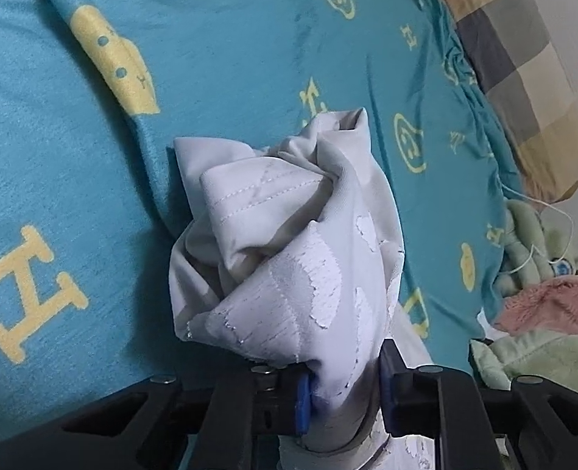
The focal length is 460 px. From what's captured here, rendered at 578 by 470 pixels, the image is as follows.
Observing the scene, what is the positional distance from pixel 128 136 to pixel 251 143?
9.4cm

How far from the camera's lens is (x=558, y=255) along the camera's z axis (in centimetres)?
77.3

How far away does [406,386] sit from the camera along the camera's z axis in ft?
0.33

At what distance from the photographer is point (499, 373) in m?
0.52

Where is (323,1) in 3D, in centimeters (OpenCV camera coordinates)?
(3.1, -25.2, 44.6)

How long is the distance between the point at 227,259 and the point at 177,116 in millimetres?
138

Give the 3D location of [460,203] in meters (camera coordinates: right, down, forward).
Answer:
(0.245, -0.046, 0.619)

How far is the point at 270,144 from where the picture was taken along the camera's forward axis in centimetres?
30.8

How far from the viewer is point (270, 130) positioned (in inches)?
12.33

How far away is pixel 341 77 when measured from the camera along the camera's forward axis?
1.396 feet

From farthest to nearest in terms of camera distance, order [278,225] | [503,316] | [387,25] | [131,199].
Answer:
[503,316]
[387,25]
[131,199]
[278,225]

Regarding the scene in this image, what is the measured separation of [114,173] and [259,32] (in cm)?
19.5

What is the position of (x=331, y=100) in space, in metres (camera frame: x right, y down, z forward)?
(0.036, -0.120, 0.395)

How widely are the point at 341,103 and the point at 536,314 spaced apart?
1.631 feet

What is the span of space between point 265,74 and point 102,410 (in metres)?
0.29

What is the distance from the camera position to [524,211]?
0.83 meters

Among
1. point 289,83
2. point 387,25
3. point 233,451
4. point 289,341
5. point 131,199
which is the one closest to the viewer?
point 233,451

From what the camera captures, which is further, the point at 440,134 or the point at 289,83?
the point at 440,134

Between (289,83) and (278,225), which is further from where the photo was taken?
(289,83)

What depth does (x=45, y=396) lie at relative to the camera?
0.504 ft

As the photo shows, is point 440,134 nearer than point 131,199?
No

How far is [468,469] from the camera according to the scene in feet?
0.20

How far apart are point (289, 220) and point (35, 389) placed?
0.12 metres
